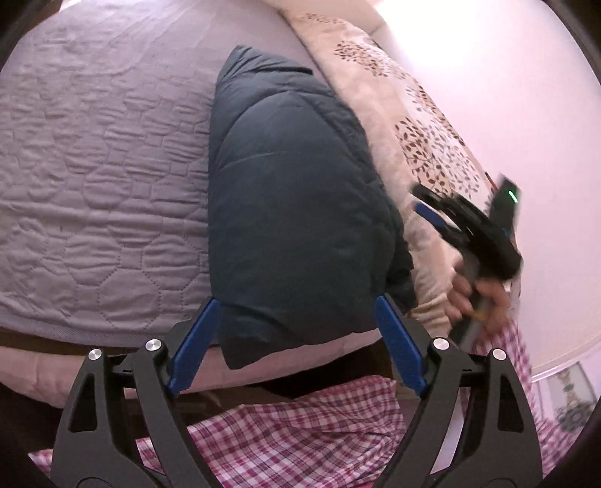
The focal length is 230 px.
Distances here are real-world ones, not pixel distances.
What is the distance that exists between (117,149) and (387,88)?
0.92m

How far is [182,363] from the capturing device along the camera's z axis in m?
0.07

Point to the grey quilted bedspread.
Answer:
[101, 180]

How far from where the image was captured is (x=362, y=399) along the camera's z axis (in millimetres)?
270

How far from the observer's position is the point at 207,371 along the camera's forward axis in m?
0.17

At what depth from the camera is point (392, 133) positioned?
1.796 ft

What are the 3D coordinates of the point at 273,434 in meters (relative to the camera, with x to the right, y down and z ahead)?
(-0.027, 0.219, 0.189)

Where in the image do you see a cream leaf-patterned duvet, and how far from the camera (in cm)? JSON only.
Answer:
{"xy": [425, 143], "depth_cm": 63.7}

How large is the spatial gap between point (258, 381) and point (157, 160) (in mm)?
262

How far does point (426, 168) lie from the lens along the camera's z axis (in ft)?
1.94

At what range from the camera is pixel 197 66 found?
28.7cm

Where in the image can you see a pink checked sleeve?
(515,349)

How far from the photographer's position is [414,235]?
483mm

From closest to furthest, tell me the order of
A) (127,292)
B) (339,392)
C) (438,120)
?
1. (127,292)
2. (339,392)
3. (438,120)

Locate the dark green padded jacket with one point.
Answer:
(301, 210)

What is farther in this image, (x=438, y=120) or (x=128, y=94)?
(x=438, y=120)

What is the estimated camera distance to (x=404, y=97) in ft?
2.38

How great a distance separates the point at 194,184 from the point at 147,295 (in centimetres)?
12.7

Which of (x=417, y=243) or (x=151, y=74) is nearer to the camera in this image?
(x=151, y=74)

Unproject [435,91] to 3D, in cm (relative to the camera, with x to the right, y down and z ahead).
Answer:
(89.4, -97.4, 104.7)

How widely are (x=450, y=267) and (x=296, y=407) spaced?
18.08 inches
